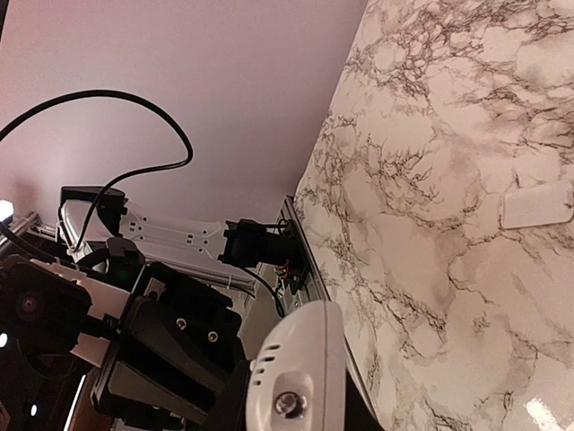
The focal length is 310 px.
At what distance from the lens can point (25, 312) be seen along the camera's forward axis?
0.100 metres

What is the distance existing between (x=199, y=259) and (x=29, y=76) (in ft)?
2.321

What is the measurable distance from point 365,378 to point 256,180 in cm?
56.8

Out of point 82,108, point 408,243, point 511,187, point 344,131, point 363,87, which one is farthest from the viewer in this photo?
point 82,108

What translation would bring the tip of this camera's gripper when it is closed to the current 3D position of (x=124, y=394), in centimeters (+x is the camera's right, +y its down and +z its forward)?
(-7.8, 3.6, 2.5)

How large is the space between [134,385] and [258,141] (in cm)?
66.4

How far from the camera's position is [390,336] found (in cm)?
27.6

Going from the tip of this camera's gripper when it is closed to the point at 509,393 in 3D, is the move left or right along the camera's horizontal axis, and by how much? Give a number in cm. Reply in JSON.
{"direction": "right", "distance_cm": 14.5}

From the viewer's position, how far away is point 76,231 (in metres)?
0.329

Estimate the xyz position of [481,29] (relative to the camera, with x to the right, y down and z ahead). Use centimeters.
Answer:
(20.5, -18.7, 23.0)

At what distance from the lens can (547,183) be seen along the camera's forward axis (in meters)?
0.152

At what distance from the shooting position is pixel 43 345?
0.106 metres

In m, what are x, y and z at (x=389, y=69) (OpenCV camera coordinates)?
(0.166, -0.216, 0.413)

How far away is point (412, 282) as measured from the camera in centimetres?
27.3

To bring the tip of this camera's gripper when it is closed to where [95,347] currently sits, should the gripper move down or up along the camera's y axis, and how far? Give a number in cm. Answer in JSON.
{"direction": "down", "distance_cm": 2.6}

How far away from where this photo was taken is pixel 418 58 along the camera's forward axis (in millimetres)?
340

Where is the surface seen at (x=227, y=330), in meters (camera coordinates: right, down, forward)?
(-0.032, 0.071, 0.175)

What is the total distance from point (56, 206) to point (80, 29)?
484 millimetres

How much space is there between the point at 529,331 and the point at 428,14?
1.297 feet

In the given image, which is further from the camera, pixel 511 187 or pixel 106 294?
pixel 511 187

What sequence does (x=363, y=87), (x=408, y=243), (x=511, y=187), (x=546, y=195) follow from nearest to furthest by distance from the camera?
(x=546, y=195), (x=511, y=187), (x=408, y=243), (x=363, y=87)

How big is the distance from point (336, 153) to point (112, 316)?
18.44 inches

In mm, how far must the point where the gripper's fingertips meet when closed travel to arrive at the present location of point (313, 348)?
47

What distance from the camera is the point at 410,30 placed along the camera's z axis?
0.368 meters

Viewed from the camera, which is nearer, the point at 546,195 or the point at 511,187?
the point at 546,195

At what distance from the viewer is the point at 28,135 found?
62.9 centimetres
